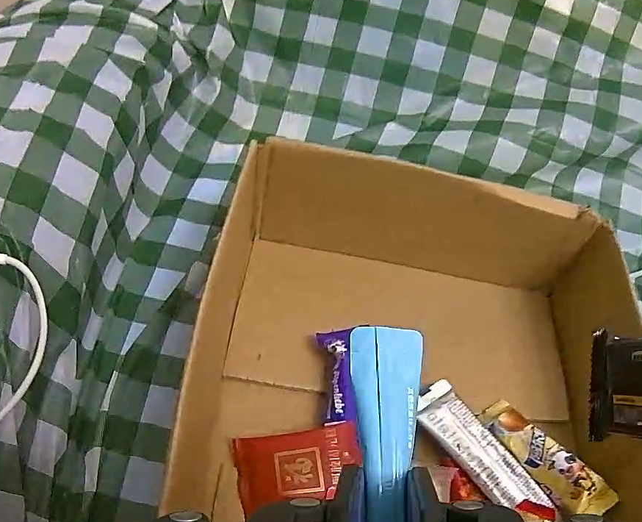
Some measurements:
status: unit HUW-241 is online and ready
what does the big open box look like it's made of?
brown cardboard
What depth would a depth sensor at the camera report for the surface at (x=438, y=196)? Tell me briefly.
Roughly 405 mm from the viewpoint.
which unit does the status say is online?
the unit that's online is HUW-241.
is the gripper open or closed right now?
it looks closed
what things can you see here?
there's an open box with several wrapped snacks, a checkered cloth, a white cable and a gripper with light blue fingers.
Could you estimate how far the spot at (x=386, y=414) is from the camera? Tell me briefly.
Roughly 155 mm.
What's the range from the camera to the surface at (x=255, y=106)? Tell me briefly.
I'd say 591 mm.
How far does the camera sit from the cardboard box at (x=595, y=267)? Tell me briefly.
That's 395 mm.
